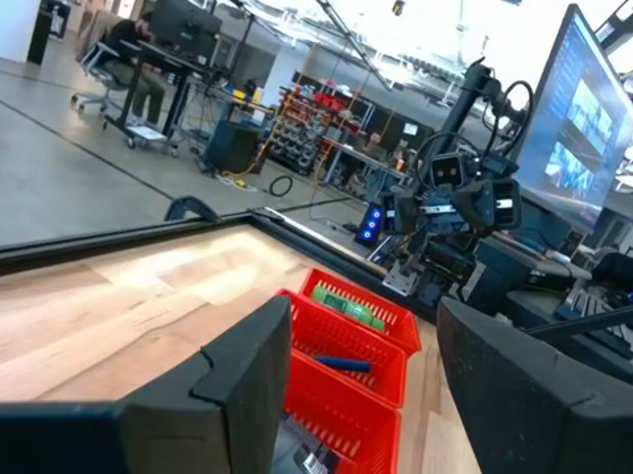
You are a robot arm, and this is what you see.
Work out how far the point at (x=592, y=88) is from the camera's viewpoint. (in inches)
About 30.5 inches.
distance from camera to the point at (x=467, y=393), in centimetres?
8.8 centimetres, roughly.
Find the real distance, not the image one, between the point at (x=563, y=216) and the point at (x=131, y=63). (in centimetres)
I'd say 291.9 centimetres.
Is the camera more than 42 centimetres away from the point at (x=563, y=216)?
Yes.
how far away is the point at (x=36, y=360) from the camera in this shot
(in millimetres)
About 285 millimetres.
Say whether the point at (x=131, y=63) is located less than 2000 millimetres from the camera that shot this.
No.
